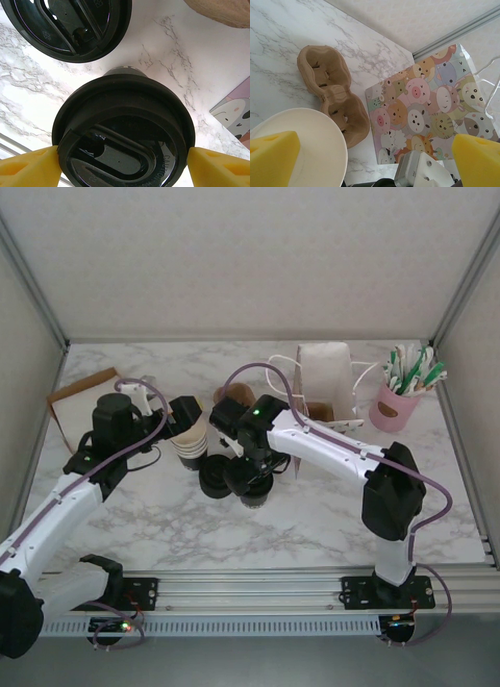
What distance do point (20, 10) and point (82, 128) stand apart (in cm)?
8.7

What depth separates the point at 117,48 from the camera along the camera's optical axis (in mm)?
179

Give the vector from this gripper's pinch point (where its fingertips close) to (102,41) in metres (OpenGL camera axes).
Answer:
(-0.017, 0.073, -0.015)

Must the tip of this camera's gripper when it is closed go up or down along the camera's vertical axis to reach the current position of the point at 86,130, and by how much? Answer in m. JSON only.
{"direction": "up", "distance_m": 0.018}

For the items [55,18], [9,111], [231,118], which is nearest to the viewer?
[55,18]

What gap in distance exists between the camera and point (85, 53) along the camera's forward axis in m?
0.112

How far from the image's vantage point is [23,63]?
0.612 feet

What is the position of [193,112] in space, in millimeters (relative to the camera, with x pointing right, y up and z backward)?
(93, -24, -209)

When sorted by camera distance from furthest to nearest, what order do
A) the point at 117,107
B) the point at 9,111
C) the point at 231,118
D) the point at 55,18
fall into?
the point at 9,111 → the point at 231,118 → the point at 55,18 → the point at 117,107

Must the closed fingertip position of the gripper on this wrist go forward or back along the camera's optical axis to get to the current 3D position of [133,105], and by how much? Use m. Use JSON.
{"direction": "back", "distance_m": 0.019}

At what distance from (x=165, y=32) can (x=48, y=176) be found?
0.555 ft

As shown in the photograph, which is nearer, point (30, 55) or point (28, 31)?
point (28, 31)

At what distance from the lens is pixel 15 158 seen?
74mm

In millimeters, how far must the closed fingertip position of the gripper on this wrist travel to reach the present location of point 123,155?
11

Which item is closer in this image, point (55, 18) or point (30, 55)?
point (55, 18)

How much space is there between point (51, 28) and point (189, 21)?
14.1 centimetres

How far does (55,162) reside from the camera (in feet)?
0.275

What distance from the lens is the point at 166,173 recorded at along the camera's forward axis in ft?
0.302

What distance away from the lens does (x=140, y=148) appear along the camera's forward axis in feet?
0.268

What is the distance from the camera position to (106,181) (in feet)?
0.302

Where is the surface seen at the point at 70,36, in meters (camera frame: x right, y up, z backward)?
(-0.038, 0.041, -0.108)

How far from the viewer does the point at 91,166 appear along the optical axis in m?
0.085

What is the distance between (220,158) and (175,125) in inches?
1.00

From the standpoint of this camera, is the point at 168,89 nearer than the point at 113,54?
Yes

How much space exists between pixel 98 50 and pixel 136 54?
0.079m

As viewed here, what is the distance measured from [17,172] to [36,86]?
152mm

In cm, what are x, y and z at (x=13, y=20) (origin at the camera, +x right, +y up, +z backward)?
(-7.4, 4.9, -10.0)
